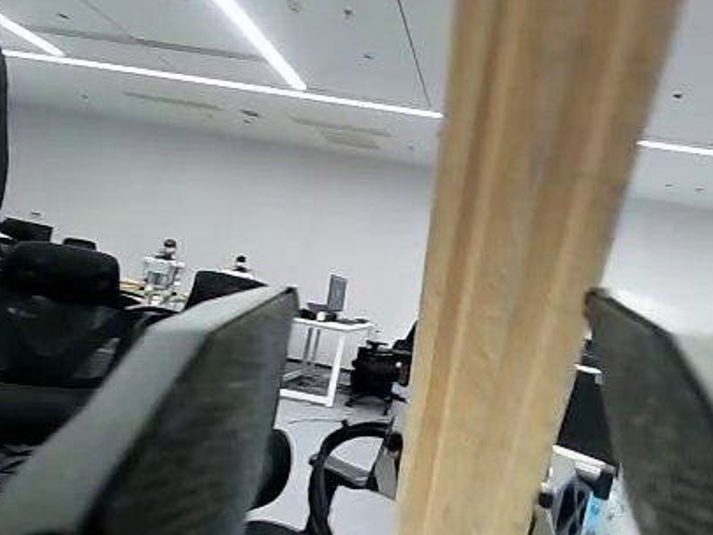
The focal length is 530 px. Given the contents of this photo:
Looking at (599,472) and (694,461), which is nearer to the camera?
(694,461)

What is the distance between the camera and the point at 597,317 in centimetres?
8.4

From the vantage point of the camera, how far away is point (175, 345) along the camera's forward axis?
73 mm

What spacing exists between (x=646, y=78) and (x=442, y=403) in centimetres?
8.3

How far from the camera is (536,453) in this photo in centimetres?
12.4

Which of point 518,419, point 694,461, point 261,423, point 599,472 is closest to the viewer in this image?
point 694,461

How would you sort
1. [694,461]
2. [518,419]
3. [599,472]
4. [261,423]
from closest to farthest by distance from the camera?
1. [694,461]
2. [261,423]
3. [518,419]
4. [599,472]

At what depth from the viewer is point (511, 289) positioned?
10.9 centimetres

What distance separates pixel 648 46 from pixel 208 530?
10.1 centimetres

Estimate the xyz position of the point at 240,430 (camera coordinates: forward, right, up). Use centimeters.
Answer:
(7.9, -1.6, -2.3)

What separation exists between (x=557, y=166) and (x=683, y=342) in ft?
0.14

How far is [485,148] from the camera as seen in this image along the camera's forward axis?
101mm

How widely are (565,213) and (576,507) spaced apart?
247 mm

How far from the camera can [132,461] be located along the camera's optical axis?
0.06 m

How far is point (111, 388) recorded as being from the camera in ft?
0.23

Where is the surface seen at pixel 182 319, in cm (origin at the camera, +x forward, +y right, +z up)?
(8.0, -2.4, -0.7)

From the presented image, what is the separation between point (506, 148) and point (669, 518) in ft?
0.22

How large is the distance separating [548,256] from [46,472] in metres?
0.09

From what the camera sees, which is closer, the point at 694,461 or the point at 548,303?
the point at 694,461

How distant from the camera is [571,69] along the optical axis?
0.09 meters

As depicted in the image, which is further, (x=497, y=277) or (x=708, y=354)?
(x=497, y=277)

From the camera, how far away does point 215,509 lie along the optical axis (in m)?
0.07

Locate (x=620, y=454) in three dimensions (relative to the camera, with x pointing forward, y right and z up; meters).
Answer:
(0.076, 0.039, -0.028)
